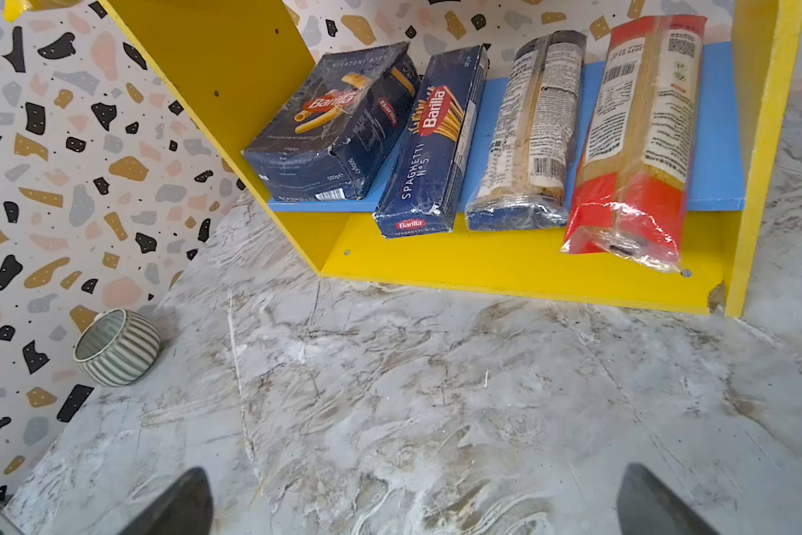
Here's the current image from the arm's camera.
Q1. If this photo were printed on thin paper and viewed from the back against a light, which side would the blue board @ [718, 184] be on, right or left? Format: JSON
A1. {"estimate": "left"}

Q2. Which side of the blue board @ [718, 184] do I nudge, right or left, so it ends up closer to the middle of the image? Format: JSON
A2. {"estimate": "right"}

